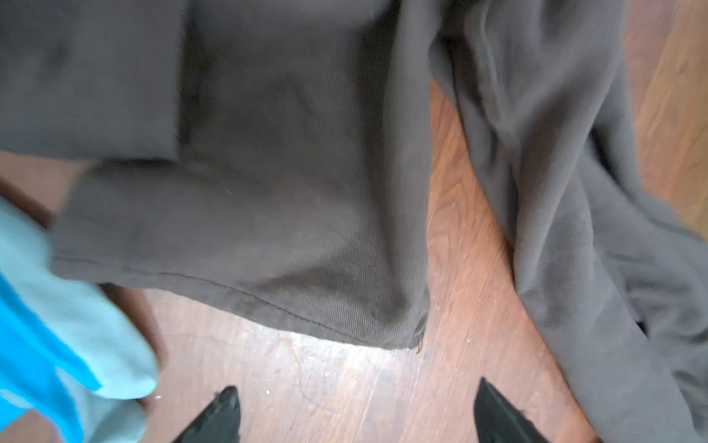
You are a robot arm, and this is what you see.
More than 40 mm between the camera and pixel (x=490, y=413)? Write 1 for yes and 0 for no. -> 1
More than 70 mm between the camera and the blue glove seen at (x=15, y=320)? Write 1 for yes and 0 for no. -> 1
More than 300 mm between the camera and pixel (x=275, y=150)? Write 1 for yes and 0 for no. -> 0
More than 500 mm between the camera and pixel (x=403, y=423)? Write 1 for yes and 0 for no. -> 0
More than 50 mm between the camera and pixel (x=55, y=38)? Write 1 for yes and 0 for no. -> 1
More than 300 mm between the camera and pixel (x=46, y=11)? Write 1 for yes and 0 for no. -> 0
